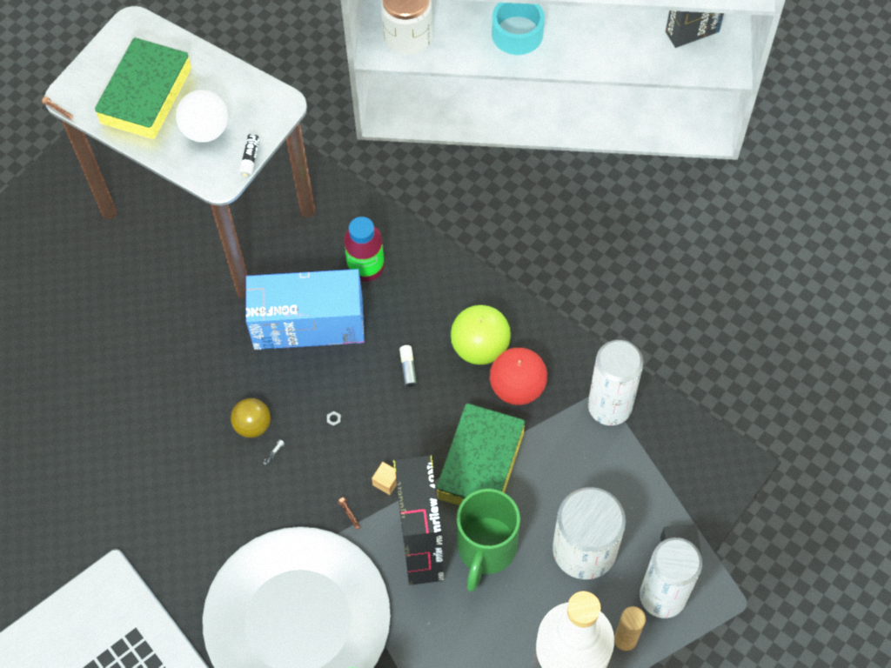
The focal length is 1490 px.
> Compute the depth of the battery near column 408, row 366 in camera coordinates. Reply in plain English.
5.9ft.
> Compute the depth of the cylinder near column 629, row 628 in camera coordinates. Reply in plain English.
5.2ft.
> Compute the depth of the bottle near column 574, row 636 in camera coordinates. Reply in plain English.
4.7ft.
